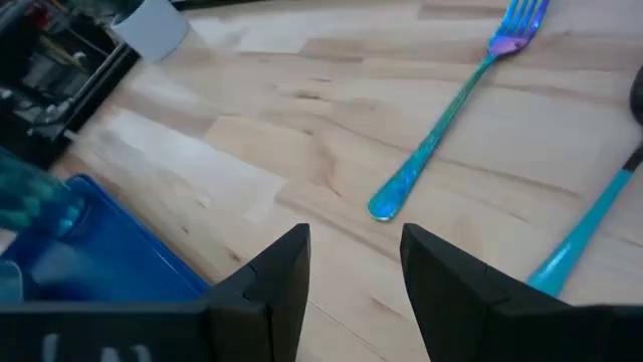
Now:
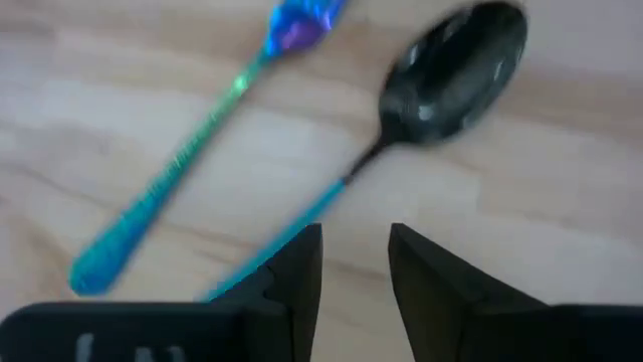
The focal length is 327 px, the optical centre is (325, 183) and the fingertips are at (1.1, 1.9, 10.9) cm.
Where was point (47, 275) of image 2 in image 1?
[321, 172]
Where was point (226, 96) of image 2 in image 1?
[464, 82]
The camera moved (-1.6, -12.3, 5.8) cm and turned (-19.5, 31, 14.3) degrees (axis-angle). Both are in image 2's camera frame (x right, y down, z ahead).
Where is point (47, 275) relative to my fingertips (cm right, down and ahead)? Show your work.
In image 1: (321, 172)
Lens distortion: small
Corrected for the turn = (321, 172) rotated by (19.5, -31, -14.3) degrees = (94, 68)
Shift in y = 68 - 275 = -207 px
Pixels from centre = 68 - 183 = -115 px
Depth = (focal length * move down - pixels from centre * move ahead) / shift = (327 * (-12.3) - (-115) * 5.8) / (-207) = (-4022.1 - (-667)) / (-207) = -3355.1 / (-207) = 16.2 cm
Right of the camera ~ -14.0 cm
Down from the camera ~ 4.6 cm
Offset = (right, down, depth) - fingertips = (-14.0, 4.6, 16.2) - (1.1, 1.9, 10.9) = (-15.1, 2.7, 5.3) cm
Between the fingers? no
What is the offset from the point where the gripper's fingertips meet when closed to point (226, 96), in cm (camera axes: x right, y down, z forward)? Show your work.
In image 1: (464, 82)
Lens distortion: small
Corrected for the turn = (464, 82) rotated by (19.5, -31, -14.3) degrees = (239, -65)
Shift in y = -65 - 96 = -161 px
Pixels from centre = -65 - 183 = -248 px
Depth = (focal length * move down - pixels from centre * move ahead) / shift = (327 * (-12.3) - (-248) * 5.8) / (-161) = (-4022.1 - (-1438.4)) / (-161) = -2583.7 / (-161) = 16.0 cm
Right of the camera = (x - centre x) * depth / focal length = (226 - 325) * 16.0 / 327 = -4.8 cm
Down from the camera = (y - centre y) * depth / focal length = (96 - 183) * 16.0 / 327 = -4.3 cm
Offset = (right, down, depth) - fingertips = (-4.8, -4.3, 16.0) - (1.1, 1.9, 10.9) = (-5.9, -6.2, 5.1) cm
Between the fingers? no
